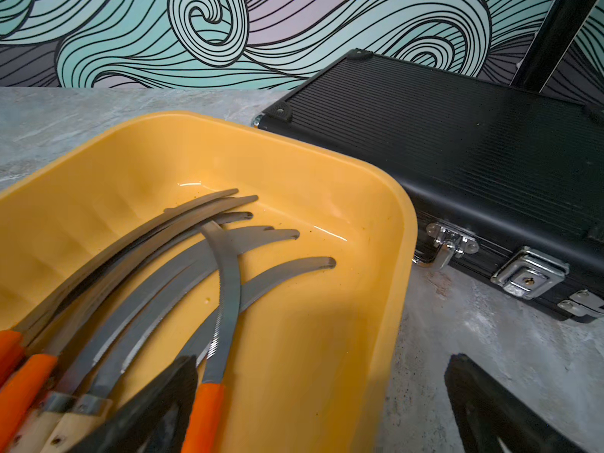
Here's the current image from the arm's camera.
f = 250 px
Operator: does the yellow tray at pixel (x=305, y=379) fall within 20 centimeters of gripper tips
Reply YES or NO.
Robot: YES
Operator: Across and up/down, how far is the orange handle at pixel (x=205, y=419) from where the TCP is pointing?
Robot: left by 6.3 centimeters, down by 6.6 centimeters
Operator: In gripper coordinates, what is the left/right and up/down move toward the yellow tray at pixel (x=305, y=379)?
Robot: left by 0.7 centimeters, down by 6.5 centimeters
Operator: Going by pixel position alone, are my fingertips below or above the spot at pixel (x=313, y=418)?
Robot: above
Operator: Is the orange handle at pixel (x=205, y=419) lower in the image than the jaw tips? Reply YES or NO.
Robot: YES
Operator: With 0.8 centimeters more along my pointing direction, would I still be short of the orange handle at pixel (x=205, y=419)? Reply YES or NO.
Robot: YES
